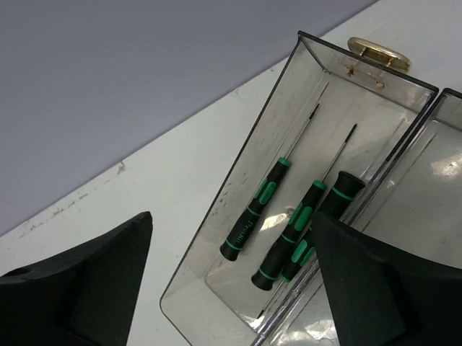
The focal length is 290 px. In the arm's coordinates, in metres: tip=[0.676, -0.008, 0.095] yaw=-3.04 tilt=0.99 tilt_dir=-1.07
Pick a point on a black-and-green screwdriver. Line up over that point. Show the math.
Black-and-green screwdriver: pixel (244, 226)
Going straight down, the gripper lands at: (292, 206)
Offset right in the image ≈ -0.038 m
Offset up in the image ≈ -0.017 m
Image right, in the arm's axes = (cos(yaw), sin(yaw)) = (cos(-3.04), sin(-3.04)) = (-0.995, -0.101)
Image up, in the arm's axes = (-sin(yaw), cos(yaw)) = (0.101, -0.995)
Move = offset right × image right + offset up × image up = -0.038 × (-0.995, -0.101) + (-0.017) × (0.101, -0.995) = (0.036, 0.021) m
Goal = tip + move = (0.676, -0.008) + (0.036, 0.021) = (0.712, 0.013) m
Length of the move = √(0.036² + 0.021²) = 0.042 m
Lined up to begin with (within 0.02 m)? 0.042 ≥ 0.02, so no
